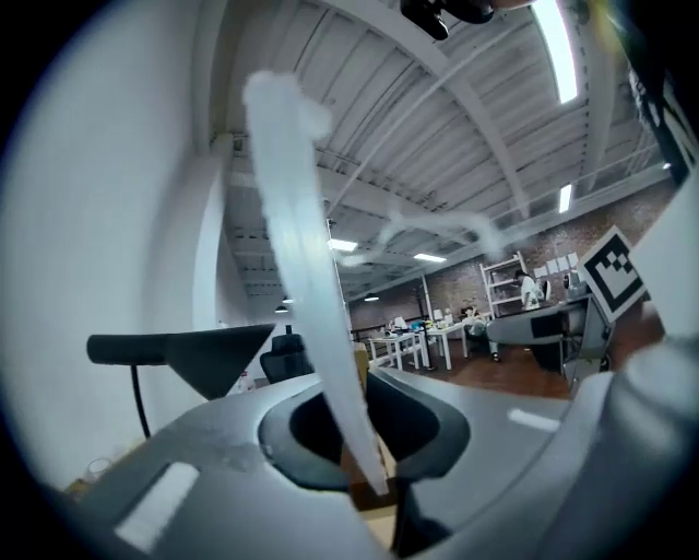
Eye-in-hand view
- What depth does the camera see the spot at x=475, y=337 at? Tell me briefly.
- 284 cm, roughly.
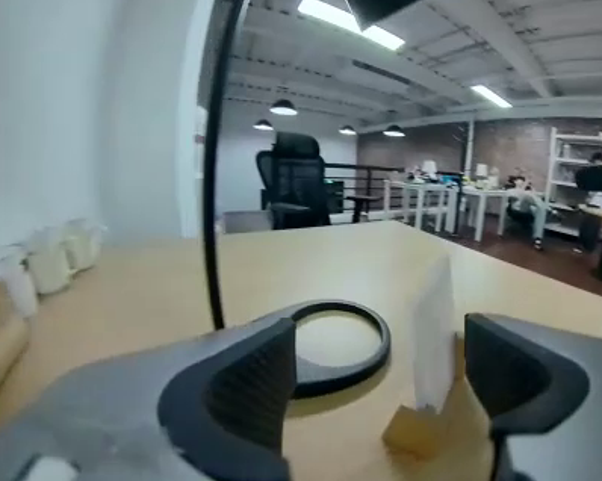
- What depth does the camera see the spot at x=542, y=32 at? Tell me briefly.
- 100 cm, roughly.
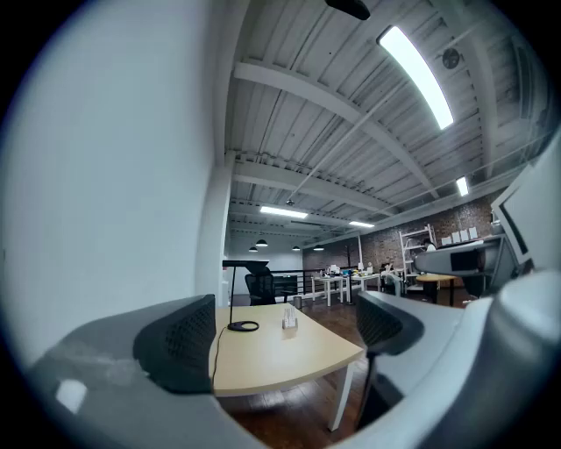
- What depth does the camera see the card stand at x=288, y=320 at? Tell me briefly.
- 78 cm, roughly.
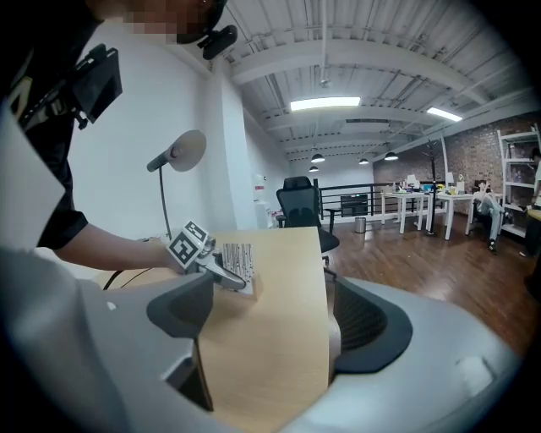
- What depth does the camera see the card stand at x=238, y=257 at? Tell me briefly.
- 29 cm, roughly.
